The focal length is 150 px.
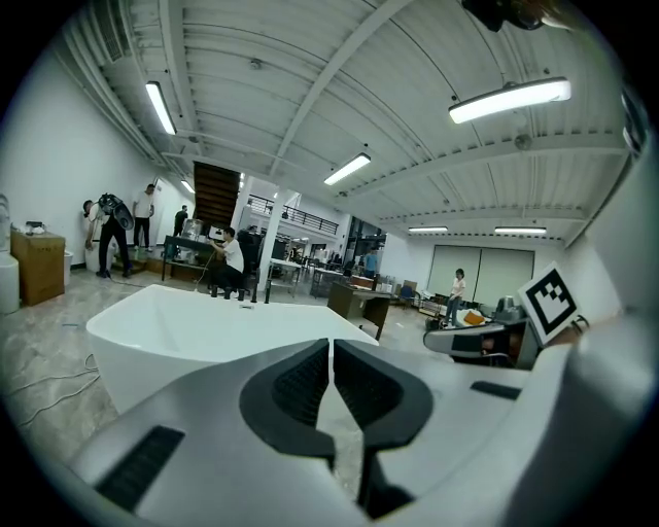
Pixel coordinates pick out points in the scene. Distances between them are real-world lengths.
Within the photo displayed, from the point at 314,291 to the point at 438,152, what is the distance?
4.14 metres

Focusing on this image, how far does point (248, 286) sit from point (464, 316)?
6.43m

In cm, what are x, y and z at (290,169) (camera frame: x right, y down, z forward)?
(-88.4, -219.2, 325.8)

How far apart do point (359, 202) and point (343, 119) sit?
2.81 m

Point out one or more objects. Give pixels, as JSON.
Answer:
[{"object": "tub", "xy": [196, 330]}]

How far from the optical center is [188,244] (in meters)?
2.39

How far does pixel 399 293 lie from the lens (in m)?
5.71

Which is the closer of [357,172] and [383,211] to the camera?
[357,172]

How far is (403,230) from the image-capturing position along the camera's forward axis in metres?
5.43

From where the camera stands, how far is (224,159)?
2.78 meters

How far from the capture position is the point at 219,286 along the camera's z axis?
258.3 centimetres

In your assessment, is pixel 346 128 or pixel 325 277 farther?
pixel 325 277

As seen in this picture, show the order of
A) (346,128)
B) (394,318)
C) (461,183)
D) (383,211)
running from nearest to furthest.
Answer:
1. (346,128)
2. (461,183)
3. (394,318)
4. (383,211)

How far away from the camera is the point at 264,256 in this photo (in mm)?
3496

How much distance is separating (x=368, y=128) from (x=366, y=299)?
242.3 centimetres

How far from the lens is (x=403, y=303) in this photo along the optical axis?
5.67 meters

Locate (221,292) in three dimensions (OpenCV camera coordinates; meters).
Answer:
(-2.052, 0.575, 2.620)

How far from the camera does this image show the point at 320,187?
13.127 feet
